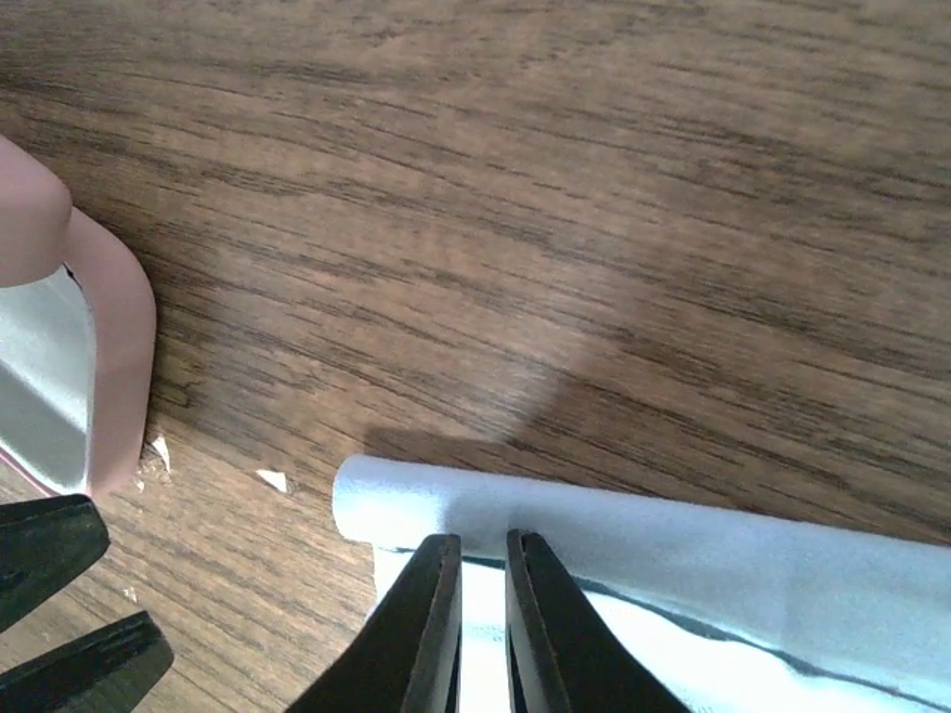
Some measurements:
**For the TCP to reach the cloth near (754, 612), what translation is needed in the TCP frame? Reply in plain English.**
To touch the cloth, the robot must shift its gripper 0.043 m right, 0.004 m down and 0.006 m back.

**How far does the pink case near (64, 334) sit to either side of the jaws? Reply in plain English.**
In the left-right direction, the pink case is displaced from the claw by 0.104 m left.

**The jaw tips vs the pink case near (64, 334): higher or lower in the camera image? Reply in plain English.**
The jaw tips are lower in the camera image.

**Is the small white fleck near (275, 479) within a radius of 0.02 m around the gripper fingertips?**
No

